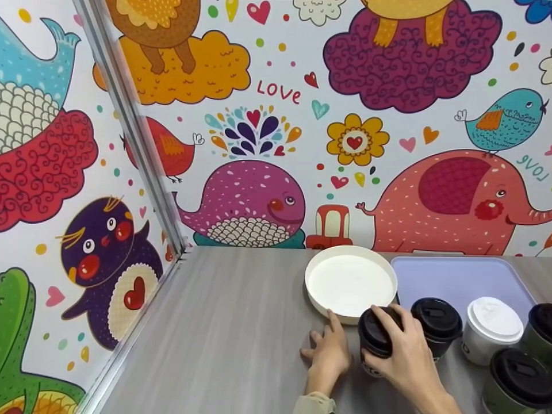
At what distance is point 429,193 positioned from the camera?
28.37 inches

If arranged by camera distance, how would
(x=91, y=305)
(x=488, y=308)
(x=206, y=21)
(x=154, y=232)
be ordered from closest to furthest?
1. (x=488, y=308)
2. (x=206, y=21)
3. (x=91, y=305)
4. (x=154, y=232)

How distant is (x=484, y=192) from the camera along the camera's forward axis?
2.269ft

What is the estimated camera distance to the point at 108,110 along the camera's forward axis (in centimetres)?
69.6

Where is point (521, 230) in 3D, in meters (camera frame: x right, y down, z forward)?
(0.636, 0.061, 0.732)

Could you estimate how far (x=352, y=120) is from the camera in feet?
2.162

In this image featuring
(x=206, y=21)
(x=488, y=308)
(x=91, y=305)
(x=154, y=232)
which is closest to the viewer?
(x=488, y=308)

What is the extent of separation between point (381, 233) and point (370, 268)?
0.427ft

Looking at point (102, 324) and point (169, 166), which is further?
point (169, 166)

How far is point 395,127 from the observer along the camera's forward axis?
64.7 cm

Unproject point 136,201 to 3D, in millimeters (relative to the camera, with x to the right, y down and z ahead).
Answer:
(-357, -15, 799)

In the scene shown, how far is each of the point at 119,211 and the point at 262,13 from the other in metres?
0.543

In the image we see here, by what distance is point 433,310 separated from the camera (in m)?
0.535

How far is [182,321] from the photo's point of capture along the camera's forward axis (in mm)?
724

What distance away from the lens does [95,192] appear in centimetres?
67.1

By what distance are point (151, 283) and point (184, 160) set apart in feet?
1.193

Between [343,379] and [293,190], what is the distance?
0.443 m

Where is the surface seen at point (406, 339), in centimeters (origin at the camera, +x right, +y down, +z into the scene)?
(20.3, 20.5, 45.4)

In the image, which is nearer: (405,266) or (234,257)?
(405,266)

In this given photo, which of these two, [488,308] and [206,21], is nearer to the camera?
[488,308]

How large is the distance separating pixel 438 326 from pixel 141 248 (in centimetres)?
72.4

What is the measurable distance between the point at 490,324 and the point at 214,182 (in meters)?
0.691

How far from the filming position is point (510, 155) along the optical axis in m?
0.633
